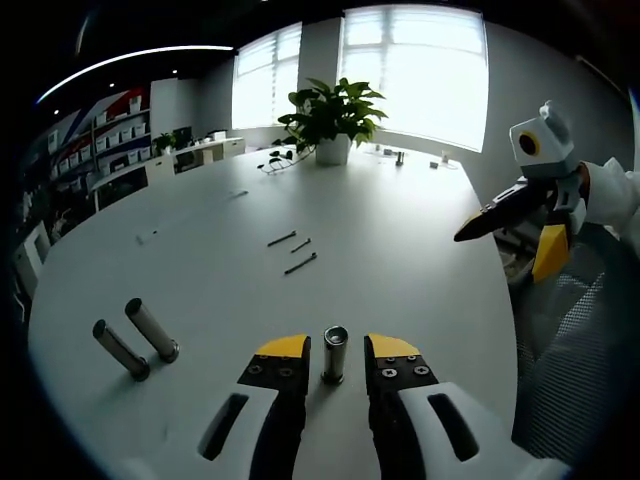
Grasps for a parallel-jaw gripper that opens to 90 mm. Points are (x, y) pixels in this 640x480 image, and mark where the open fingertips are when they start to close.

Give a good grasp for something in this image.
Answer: [[306, 355], [361, 361]]

